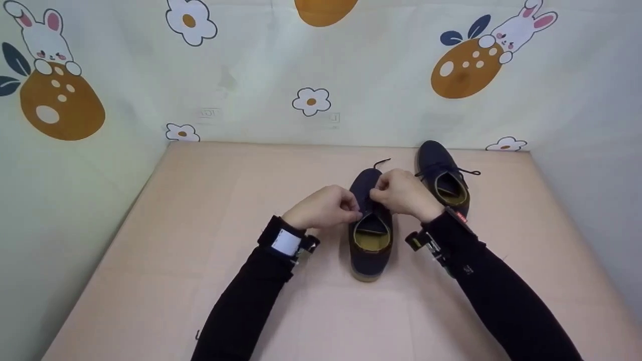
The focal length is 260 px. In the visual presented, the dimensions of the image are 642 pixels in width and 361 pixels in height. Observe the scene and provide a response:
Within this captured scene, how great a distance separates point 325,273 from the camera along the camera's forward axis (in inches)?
20.06

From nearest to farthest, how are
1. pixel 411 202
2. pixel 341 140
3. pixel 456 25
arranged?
1. pixel 411 202
2. pixel 456 25
3. pixel 341 140

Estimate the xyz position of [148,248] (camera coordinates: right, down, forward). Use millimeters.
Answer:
(-369, 145, 546)

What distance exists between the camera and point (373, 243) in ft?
1.69

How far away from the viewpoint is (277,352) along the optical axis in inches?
16.80

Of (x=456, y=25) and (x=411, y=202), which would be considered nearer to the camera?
(x=411, y=202)

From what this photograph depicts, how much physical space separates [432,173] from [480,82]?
216 millimetres

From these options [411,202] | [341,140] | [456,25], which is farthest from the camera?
[341,140]

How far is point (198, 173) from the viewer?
65.8cm

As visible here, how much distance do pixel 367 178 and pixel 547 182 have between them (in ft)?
1.49

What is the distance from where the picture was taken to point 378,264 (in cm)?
48.4

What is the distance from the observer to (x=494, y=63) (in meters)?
0.51

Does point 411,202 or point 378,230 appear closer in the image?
point 411,202

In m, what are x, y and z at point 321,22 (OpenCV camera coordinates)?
(-0.007, -0.261, 0.438)

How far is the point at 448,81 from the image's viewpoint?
553 mm

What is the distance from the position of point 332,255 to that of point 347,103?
34.2 centimetres

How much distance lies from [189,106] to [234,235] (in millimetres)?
342

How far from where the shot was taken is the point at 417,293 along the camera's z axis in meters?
0.48

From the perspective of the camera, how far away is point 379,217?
1.615 feet

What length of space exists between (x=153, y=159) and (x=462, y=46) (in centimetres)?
74.3

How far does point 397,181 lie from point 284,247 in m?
0.21

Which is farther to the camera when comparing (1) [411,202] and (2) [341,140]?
(2) [341,140]

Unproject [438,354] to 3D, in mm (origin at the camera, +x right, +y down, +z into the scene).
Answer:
(183, 282, 421)
